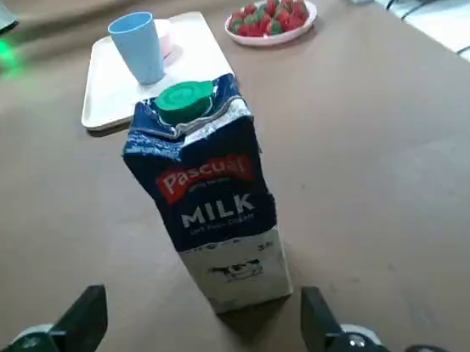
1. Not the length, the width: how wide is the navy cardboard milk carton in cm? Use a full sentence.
The navy cardboard milk carton is roughly 6.3 centimetres across.
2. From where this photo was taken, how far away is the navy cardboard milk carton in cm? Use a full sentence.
The navy cardboard milk carton lies at roughly 16.3 centimetres from the camera.
